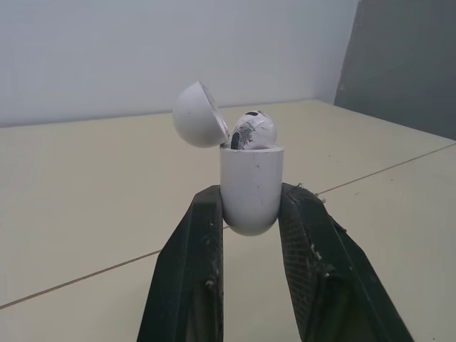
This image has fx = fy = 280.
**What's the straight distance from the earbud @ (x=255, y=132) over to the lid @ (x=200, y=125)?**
Around 1.6 cm.

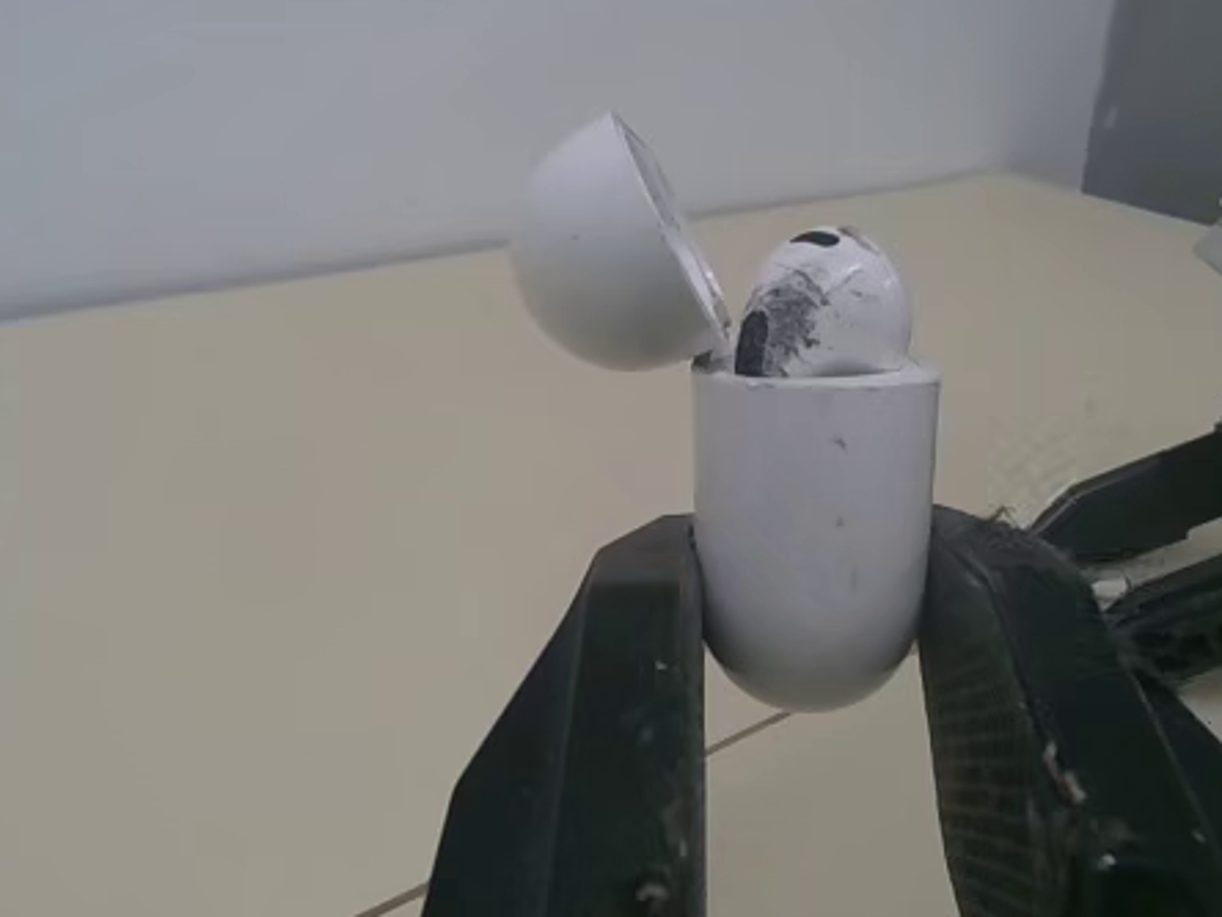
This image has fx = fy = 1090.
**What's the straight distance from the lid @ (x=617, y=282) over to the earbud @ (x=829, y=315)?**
Around 1.6 cm.

